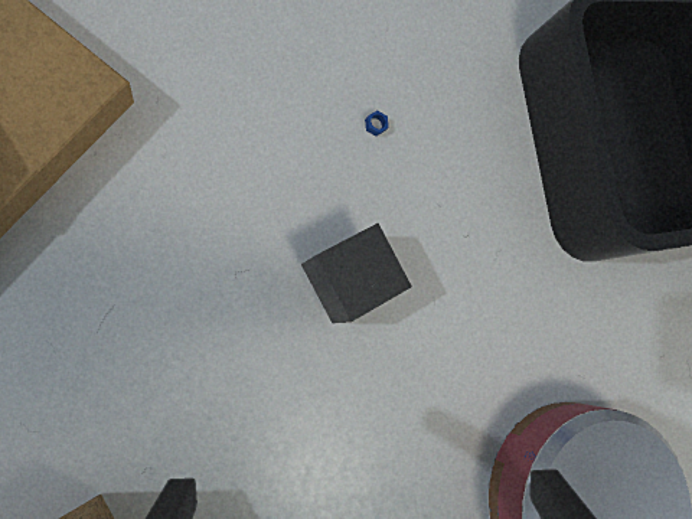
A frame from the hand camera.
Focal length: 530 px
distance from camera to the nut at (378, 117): 251 millimetres
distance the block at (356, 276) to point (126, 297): 93 millimetres
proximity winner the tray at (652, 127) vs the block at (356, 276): the block
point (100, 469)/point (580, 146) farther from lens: point (580, 146)
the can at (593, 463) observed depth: 221 millimetres
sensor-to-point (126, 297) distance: 212 millimetres
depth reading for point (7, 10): 194 millimetres
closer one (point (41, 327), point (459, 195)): point (41, 327)
